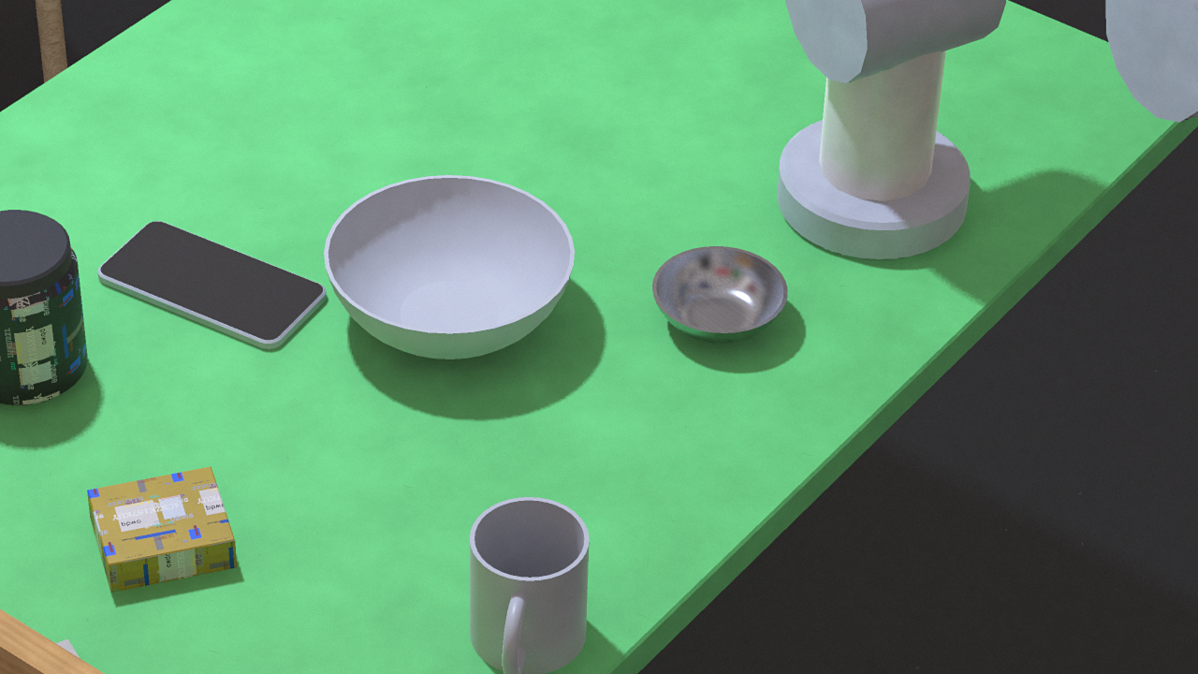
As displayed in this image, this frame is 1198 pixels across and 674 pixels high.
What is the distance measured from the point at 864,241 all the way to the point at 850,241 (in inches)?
0.42

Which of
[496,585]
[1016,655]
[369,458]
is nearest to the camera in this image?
[496,585]

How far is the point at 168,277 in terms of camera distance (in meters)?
2.270

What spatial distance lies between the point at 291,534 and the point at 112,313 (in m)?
0.264

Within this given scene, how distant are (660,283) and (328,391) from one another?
25.2cm

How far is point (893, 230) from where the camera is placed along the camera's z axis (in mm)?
2297

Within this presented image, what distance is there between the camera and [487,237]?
2291 millimetres

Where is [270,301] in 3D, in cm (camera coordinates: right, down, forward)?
(-23.5, -2.5, 225.3)

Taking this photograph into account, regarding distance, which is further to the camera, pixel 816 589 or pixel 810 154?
pixel 816 589

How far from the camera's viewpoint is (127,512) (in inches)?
81.11

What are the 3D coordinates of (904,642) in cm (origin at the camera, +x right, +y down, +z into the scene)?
(31.3, 31.3, 323.1)

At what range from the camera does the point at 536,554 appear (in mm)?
2025

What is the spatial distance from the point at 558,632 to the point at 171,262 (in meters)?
0.480

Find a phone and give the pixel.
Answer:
(212, 285)

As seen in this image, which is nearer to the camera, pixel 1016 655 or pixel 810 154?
pixel 810 154

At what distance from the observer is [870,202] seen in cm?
231.4

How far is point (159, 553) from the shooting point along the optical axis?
2.032 metres

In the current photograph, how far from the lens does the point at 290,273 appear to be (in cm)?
227.7

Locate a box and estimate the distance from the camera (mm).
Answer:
(161, 529), 2049 mm
